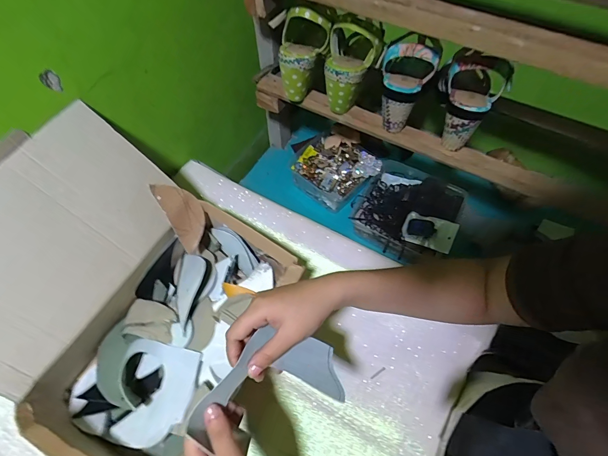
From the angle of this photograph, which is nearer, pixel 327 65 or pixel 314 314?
pixel 314 314

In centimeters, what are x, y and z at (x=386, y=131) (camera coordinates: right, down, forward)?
(13.7, -16.0, 57.8)

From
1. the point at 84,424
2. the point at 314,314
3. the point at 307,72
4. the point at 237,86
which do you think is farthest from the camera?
the point at 237,86

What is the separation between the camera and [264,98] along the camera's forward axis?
669mm

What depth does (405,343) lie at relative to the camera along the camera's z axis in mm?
521

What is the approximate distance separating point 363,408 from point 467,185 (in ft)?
1.65

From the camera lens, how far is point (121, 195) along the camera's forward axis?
466 millimetres

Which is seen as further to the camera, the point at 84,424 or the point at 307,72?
the point at 307,72

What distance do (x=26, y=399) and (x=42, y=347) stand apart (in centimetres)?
5.7

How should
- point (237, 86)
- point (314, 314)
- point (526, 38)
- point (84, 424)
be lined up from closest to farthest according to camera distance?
point (314, 314)
point (526, 38)
point (84, 424)
point (237, 86)

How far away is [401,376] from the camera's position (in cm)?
50.6

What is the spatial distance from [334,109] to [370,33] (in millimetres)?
129

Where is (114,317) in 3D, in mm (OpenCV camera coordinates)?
(-279, 131, 511)

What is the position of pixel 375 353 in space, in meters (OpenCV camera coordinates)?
(0.107, 0.188, 0.521)

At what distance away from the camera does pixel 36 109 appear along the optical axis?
42.9 cm

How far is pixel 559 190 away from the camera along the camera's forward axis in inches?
20.45

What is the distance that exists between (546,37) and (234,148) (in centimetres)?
62.4

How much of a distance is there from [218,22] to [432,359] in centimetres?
67.2

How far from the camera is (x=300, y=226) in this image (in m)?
0.61

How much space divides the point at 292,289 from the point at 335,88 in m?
0.35

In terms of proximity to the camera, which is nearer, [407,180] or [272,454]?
[272,454]

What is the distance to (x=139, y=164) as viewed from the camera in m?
0.48

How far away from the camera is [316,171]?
767 mm
